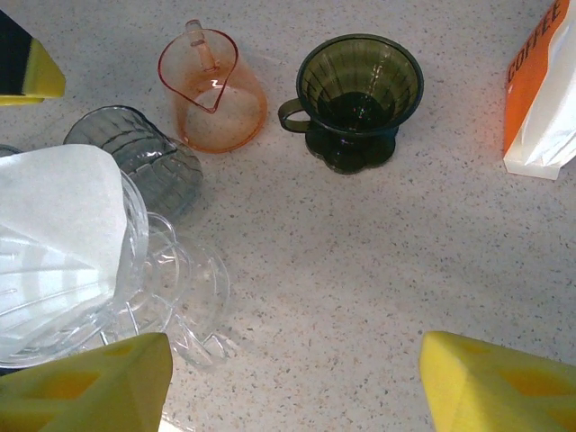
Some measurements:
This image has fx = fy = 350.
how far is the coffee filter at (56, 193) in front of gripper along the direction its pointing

97 millimeters ahead.

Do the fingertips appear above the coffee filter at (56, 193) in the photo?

No.

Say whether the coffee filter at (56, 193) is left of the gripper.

yes

